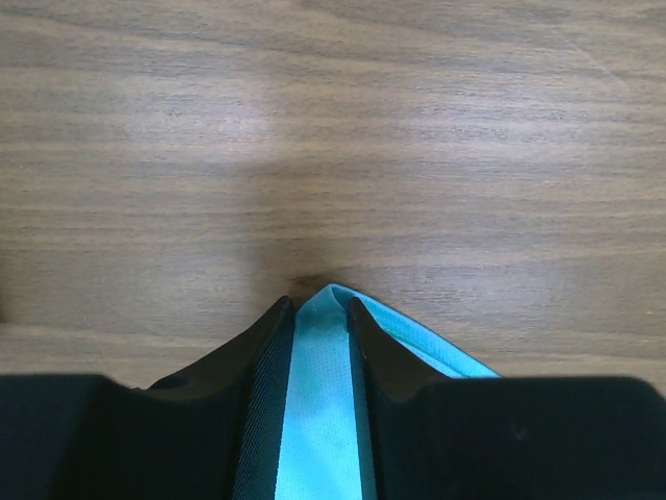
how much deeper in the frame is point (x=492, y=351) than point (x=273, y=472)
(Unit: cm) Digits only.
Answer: 6.2
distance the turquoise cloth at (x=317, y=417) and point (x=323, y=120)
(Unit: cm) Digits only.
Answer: 11.4
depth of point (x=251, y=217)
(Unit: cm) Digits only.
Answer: 14.1
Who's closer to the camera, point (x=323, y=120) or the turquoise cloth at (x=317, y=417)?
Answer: point (x=323, y=120)
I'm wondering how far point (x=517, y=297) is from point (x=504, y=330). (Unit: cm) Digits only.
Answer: 1.5
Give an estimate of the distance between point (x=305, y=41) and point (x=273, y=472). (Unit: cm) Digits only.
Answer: 12.2
